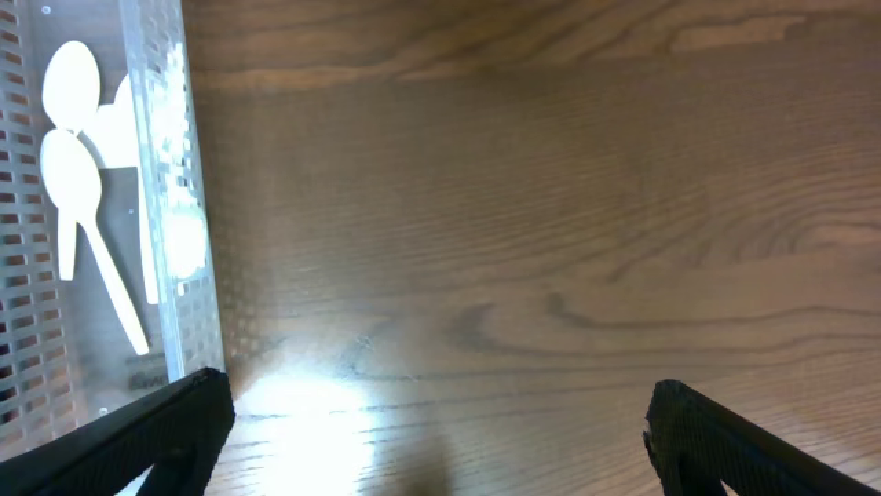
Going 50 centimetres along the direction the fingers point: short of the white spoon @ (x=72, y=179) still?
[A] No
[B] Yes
A
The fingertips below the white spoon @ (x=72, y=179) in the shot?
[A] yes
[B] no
A
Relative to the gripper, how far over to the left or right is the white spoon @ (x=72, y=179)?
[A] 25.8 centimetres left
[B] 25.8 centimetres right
A
